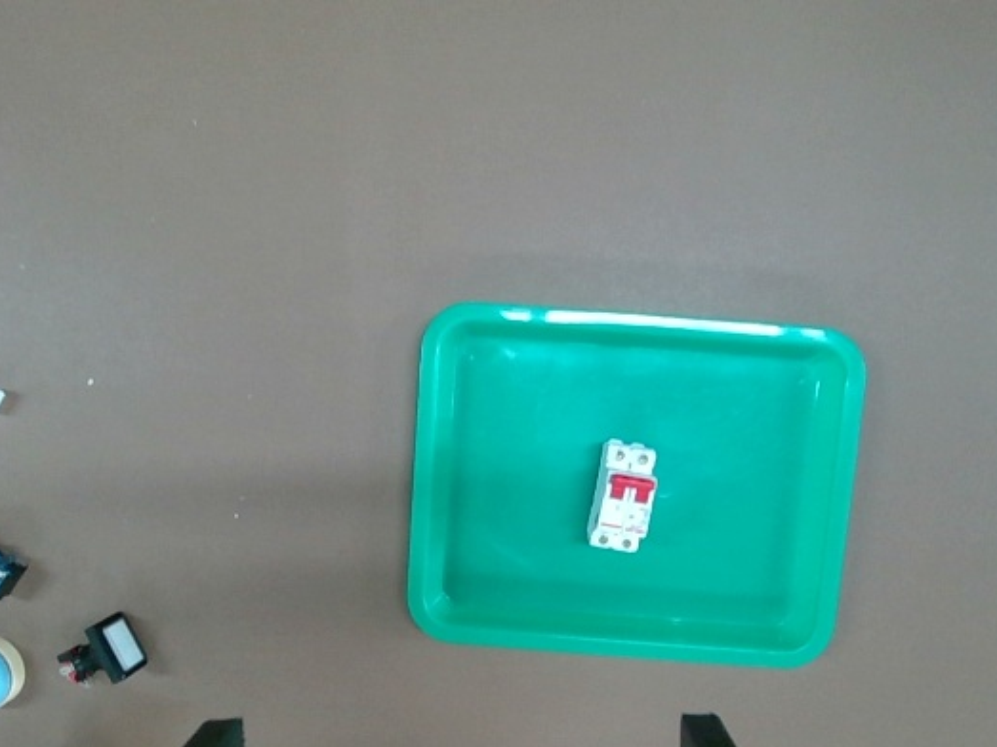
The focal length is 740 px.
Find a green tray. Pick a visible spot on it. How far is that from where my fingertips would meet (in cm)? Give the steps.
Where the fingertips would meet: pixel (463, 728), depth: about 16.4 cm
Green tray: pixel (469, 477), depth: about 59.1 cm
Ahead = object depth - fingertip depth = 59.1 - 16.4 = 42.7 cm
Right of the fingertips: about -2.3 cm
Down from the fingertips: about -4.6 cm
Distance = sqrt(ahead^2 + right^2 + down^2) = sqrt(42.7^2 + (-2.3)^2 + (-4.6)^2) = 43.0 cm
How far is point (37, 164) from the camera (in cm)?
57.3
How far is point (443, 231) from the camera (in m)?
0.568
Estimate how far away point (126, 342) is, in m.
0.587
